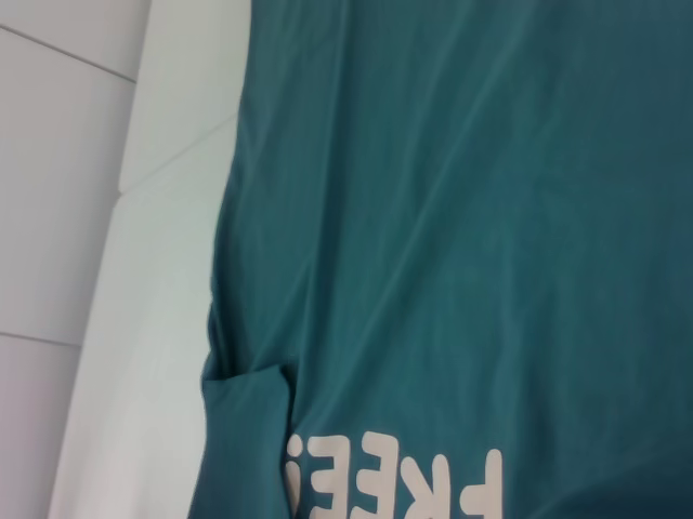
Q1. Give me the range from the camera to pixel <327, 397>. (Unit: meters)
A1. Around 0.392 m.

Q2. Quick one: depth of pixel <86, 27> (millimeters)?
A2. Around 968 mm.

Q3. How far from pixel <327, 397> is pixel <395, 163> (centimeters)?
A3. Around 14.8 cm.

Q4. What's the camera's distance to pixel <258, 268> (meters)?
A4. Around 0.508 m.

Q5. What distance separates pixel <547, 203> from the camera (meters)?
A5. Around 0.301 m.

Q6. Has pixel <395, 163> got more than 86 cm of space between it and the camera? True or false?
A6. False.

